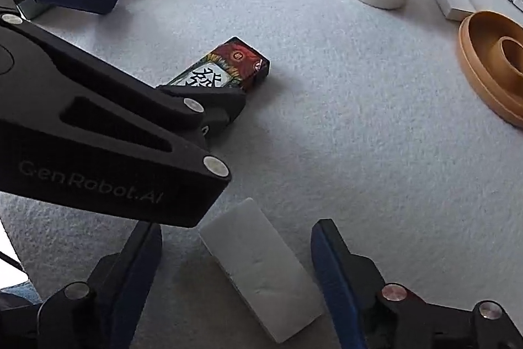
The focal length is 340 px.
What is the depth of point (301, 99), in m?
0.152
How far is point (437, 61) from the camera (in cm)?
16.6
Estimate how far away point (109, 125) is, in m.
0.074
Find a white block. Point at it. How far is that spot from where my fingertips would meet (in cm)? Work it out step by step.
Where the fingertips would meet: pixel (239, 232), depth ≈ 12.9 cm
White block: pixel (255, 258), depth ≈ 11.2 cm
Forward = object depth − fingertip depth = 11.2 − 12.9 = -1.7 cm
Right of the fingertips ≈ 0.5 cm
Down from the fingertips ≈ 0.4 cm
Distance = √(forward² + right² + down²) = √((-1.7)² + 0.5² + 0.4²) = 1.8 cm
